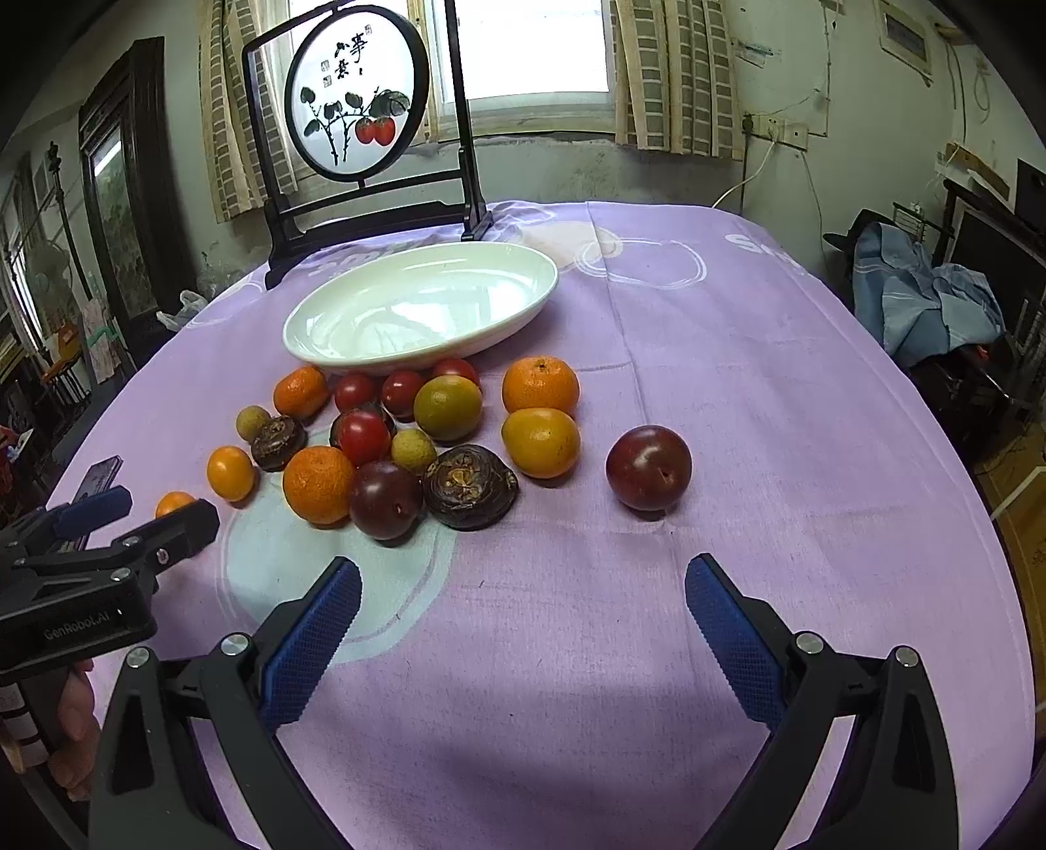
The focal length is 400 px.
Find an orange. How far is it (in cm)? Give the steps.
Location: (535, 382)
Endpoints: (502, 384), (578, 385)
Apparent size = √((578 − 502)² + (385 − 384)²) = 76 px
True size ≈ 4.4 cm
Distance = focal length × true size / apparent size = 400 × 4.4 / 76 = 23.2 cm
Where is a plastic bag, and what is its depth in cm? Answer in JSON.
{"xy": [194, 302], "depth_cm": 90.5}
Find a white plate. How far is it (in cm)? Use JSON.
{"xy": [416, 308], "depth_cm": 36.4}
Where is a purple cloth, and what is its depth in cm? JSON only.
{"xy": [550, 701], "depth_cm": 13.3}
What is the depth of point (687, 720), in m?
0.118
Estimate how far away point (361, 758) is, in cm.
11.5
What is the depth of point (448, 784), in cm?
10.9
